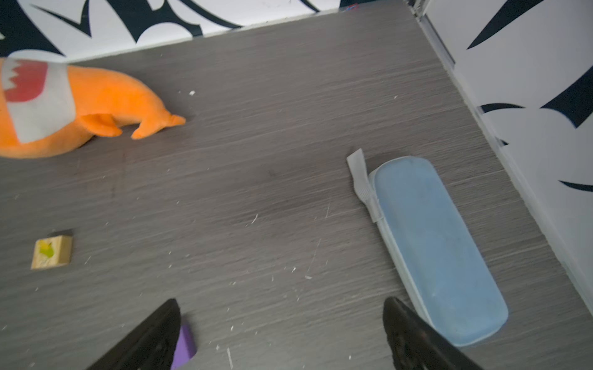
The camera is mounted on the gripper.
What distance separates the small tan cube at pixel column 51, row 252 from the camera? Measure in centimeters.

Roughly 22.2 centimeters from the viewpoint.

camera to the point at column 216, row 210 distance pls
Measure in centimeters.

Around 26.1 centimeters.

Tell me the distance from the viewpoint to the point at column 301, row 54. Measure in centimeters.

Roughly 36.3 centimeters from the viewpoint.

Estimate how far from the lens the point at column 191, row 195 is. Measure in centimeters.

About 26.6 centimeters from the camera.

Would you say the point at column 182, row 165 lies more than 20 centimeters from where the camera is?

yes

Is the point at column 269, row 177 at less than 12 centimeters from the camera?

no

